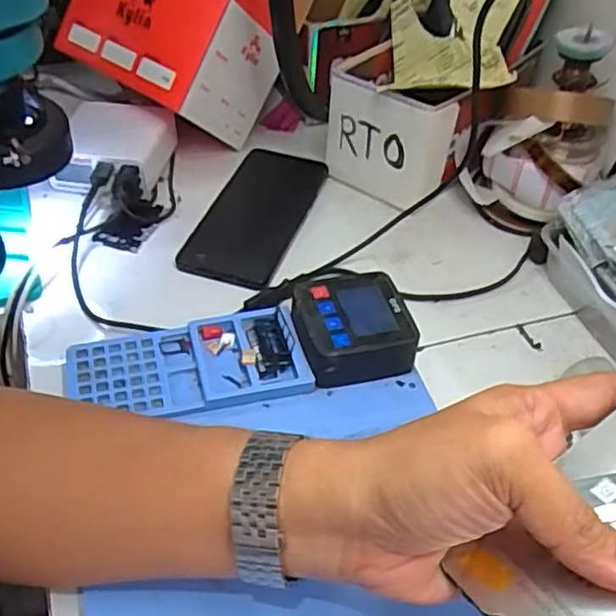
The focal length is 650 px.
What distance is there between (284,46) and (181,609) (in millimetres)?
482

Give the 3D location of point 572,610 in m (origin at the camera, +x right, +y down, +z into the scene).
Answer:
(0.093, 0.107, 0.222)

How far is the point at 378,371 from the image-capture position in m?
0.413

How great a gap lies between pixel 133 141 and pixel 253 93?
11.5 cm

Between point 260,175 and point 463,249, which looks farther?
point 260,175

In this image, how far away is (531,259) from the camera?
52.0cm

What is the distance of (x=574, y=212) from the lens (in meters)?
0.500

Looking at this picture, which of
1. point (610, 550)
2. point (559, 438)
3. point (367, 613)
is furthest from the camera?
point (367, 613)

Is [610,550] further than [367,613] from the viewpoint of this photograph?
No

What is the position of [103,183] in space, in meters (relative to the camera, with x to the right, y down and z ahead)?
(-0.164, -0.098, 0.526)

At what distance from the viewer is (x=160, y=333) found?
0.424 metres

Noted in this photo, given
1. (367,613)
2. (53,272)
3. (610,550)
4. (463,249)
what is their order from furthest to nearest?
1. (463,249)
2. (53,272)
3. (367,613)
4. (610,550)

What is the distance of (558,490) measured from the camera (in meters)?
0.217

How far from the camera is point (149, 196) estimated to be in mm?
554

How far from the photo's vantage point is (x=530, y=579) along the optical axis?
0.236 metres

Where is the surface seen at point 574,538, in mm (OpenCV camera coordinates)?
(91, 79, 218)

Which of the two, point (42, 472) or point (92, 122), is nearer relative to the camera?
point (42, 472)

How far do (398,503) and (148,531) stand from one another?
114 millimetres

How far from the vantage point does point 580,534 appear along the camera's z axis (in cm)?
21.8

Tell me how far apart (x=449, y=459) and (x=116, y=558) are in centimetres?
15.8

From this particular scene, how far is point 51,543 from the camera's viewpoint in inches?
10.98

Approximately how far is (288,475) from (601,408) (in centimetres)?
13.4

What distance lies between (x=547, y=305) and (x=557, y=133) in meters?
0.137
